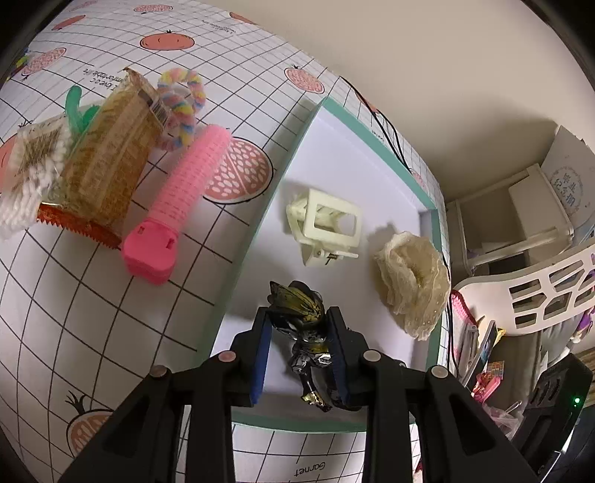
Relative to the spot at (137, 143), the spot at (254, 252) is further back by 2.3 inches.
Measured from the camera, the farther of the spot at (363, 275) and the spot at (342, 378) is the spot at (363, 275).
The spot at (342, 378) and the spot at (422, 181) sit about 16.7 inches from each other.
